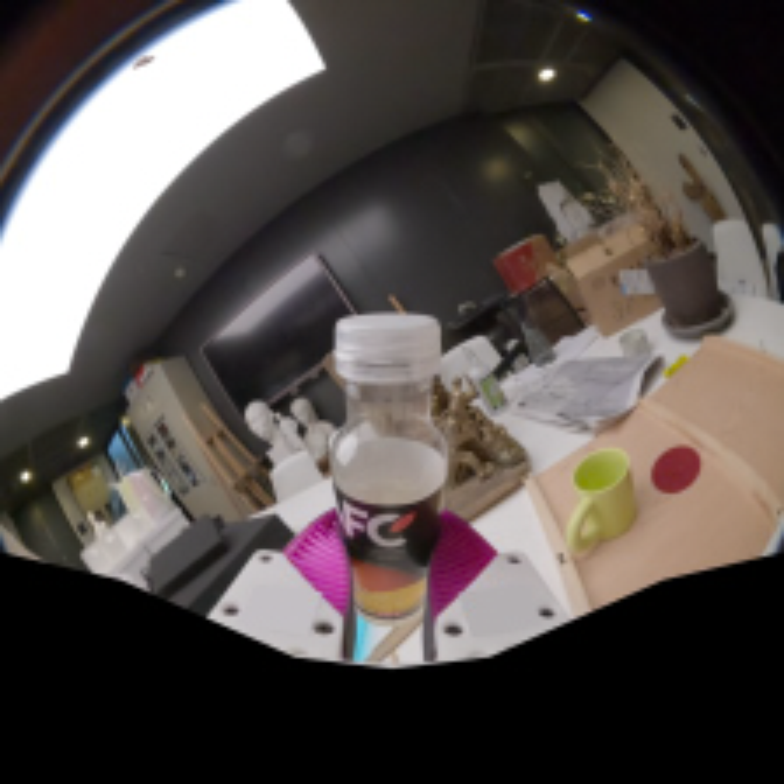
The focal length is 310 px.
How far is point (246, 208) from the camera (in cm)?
198.0
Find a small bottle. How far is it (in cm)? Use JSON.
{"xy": [386, 460], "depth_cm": 9.4}
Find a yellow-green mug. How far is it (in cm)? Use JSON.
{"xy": [607, 509], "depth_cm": 26.4}
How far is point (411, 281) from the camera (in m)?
2.41
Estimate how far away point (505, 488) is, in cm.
49.8
